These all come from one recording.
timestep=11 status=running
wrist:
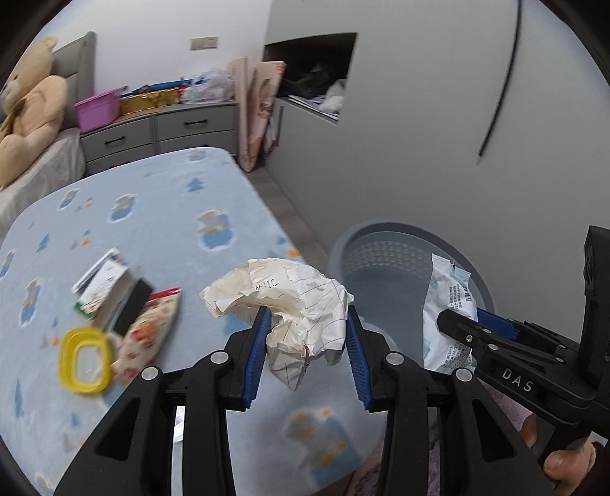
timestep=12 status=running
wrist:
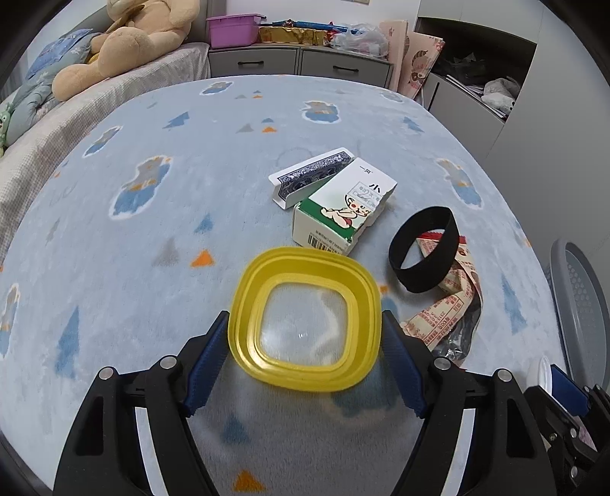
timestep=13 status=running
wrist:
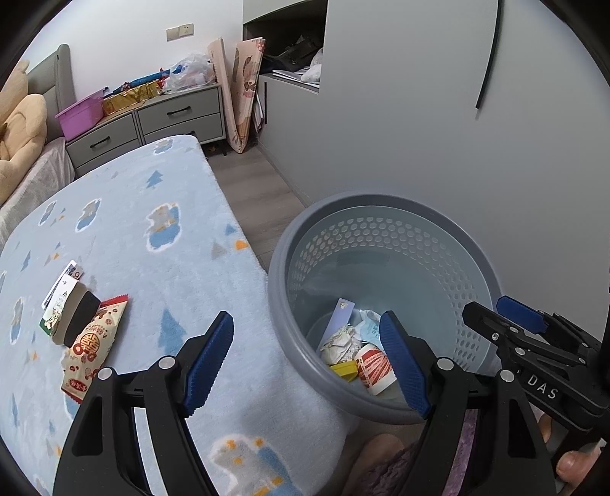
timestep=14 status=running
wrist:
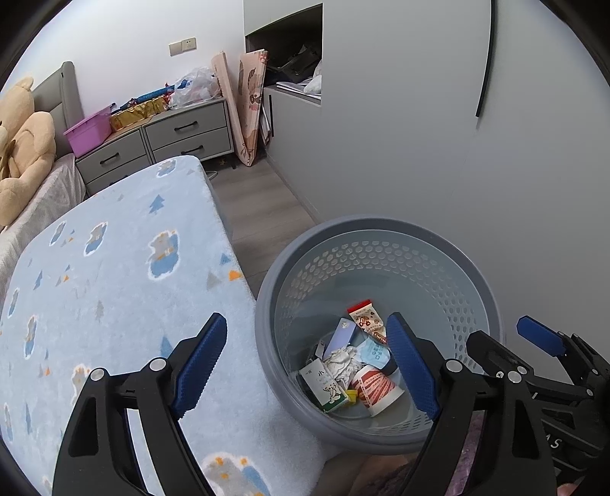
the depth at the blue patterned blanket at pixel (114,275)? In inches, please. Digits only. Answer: 10.1
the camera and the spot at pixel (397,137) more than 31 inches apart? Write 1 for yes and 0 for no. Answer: 0
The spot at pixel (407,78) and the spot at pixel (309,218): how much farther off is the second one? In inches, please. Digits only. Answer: 28.3
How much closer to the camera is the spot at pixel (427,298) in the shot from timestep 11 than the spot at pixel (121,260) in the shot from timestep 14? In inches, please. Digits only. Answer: 3.9
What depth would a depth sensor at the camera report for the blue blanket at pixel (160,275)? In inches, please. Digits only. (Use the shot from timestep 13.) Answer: 8.6
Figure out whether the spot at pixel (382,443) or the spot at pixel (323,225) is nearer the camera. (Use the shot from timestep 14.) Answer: spot at pixel (382,443)
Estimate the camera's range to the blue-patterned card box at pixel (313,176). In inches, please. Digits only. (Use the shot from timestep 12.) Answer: 6.8
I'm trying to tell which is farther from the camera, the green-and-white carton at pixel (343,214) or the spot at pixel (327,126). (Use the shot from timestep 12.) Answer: spot at pixel (327,126)
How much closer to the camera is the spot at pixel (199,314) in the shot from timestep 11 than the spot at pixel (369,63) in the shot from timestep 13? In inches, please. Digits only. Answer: 6.6
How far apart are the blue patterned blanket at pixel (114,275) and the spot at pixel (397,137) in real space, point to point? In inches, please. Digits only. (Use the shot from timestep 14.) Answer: 22.5
